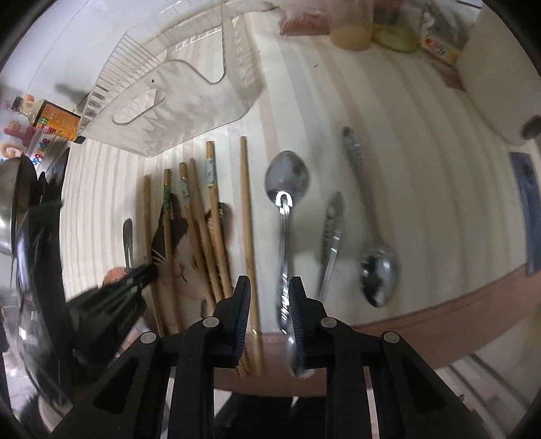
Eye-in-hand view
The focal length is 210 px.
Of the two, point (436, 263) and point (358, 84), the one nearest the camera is point (436, 263).
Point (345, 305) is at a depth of 15.8 cm.
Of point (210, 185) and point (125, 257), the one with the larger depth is point (125, 257).
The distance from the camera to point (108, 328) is 9.0 cm.
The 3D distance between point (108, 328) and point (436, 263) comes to 25.3 cm.
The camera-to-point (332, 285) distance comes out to 16.3 cm.
